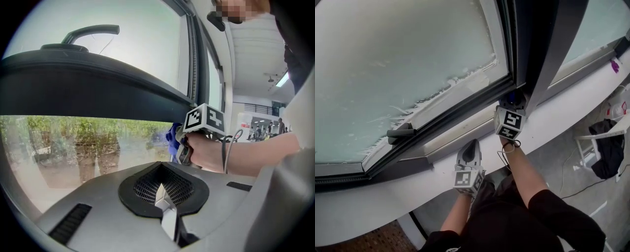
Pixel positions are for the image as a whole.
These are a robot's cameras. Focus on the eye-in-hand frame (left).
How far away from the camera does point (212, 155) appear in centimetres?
14.1

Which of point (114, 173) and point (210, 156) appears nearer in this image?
point (114, 173)

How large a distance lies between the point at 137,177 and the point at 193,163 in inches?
6.89

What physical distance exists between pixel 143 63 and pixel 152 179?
260mm

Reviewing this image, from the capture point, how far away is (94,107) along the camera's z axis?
3.62 inches

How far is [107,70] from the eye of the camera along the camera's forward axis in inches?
3.21

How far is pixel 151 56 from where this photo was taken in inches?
7.12

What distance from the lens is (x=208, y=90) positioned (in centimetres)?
28.5

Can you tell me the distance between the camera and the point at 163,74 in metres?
0.23

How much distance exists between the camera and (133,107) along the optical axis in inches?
5.36

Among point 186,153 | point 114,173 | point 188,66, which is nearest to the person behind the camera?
point 114,173

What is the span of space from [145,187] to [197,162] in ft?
0.51

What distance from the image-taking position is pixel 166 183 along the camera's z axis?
0.294 feet

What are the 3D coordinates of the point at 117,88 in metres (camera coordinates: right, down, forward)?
(-0.068, -0.060, 0.108)

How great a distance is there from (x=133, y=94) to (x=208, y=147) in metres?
0.20

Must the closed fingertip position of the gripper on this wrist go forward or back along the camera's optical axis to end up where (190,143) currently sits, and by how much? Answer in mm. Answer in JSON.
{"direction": "forward", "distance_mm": 73}

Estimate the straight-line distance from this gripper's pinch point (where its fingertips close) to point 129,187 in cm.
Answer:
7.0

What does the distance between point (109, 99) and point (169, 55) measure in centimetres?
28.8

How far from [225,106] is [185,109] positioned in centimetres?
247.7

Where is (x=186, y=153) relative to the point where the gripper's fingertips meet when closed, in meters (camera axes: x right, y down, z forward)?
(0.070, 0.029, 0.087)

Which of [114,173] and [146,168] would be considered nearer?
[114,173]

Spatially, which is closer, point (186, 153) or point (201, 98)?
point (186, 153)

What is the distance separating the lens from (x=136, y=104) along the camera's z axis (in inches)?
5.45

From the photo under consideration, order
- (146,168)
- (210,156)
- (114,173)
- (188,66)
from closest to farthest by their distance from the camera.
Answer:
(114,173), (146,168), (210,156), (188,66)

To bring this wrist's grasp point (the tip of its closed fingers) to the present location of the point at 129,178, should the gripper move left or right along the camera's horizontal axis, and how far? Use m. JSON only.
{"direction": "left", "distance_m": 0.036}

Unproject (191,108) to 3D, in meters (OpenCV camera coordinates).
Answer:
(0.131, -0.064, 0.286)

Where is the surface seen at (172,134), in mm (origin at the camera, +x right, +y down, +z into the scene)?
(53, 41, 297)
